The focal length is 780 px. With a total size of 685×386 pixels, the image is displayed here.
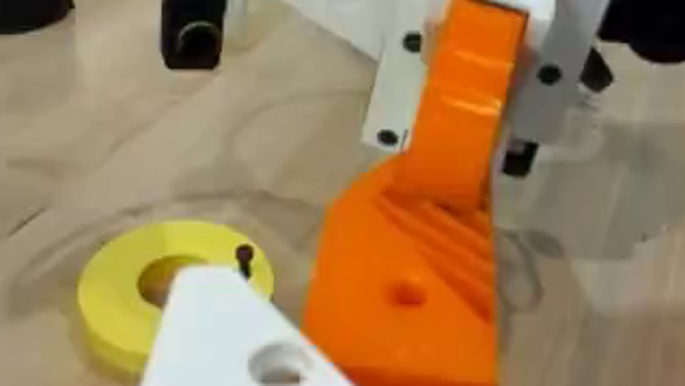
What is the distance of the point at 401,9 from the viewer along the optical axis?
10.31 inches

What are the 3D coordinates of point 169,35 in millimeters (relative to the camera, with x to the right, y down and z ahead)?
(-78, -71, 357)

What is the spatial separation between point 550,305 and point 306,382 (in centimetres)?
29.7

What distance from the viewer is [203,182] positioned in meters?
0.462

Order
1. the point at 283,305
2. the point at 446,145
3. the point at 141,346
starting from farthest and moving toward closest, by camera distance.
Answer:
the point at 283,305
the point at 141,346
the point at 446,145

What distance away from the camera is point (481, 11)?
0.199 meters

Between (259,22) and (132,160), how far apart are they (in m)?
0.209

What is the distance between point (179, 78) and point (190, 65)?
192 millimetres

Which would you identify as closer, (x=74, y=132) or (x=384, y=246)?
(x=384, y=246)

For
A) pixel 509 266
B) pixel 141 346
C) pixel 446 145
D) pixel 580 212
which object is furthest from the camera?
pixel 580 212

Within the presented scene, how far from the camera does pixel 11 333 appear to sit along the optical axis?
36.4cm

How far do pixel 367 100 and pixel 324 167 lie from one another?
0.088 m

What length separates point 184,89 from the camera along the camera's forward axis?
543 millimetres

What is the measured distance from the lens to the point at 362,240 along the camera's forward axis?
0.563 feet

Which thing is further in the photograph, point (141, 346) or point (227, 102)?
point (227, 102)

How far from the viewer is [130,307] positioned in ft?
1.181

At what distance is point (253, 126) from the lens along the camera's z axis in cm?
51.3

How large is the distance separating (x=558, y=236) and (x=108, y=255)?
0.247 meters

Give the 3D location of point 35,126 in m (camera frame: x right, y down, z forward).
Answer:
(-0.189, -0.042, 0.494)

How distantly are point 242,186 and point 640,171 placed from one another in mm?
260

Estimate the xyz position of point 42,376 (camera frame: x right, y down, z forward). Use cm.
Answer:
(-12.8, 7.8, 34.5)

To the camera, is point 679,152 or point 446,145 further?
point 679,152

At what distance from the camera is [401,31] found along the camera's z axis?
265mm
